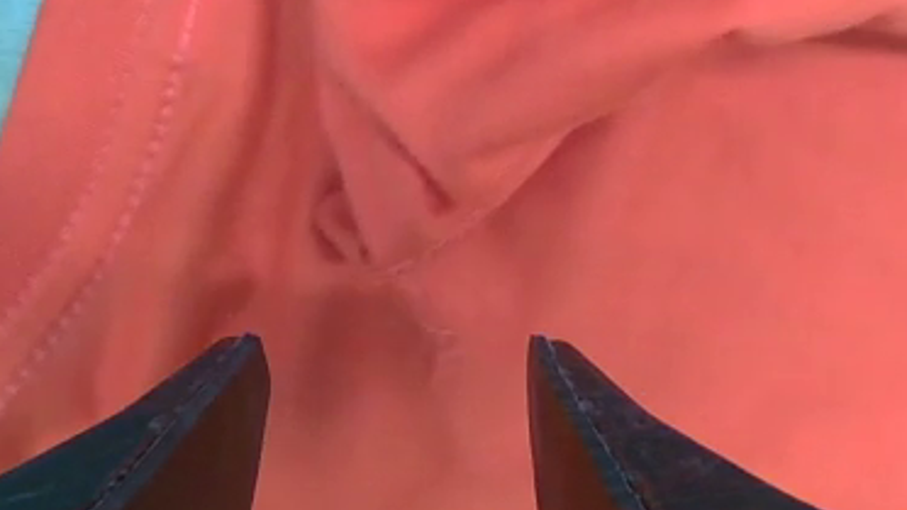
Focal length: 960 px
The orange cloth at (715, 20): how far in front of the fingers, along the direction the hand points in mm? Number only. 47
In the left-right direction, how far is the orange cloth at (715, 20) from the fingers in mm? Number only. Count left as positive. -53
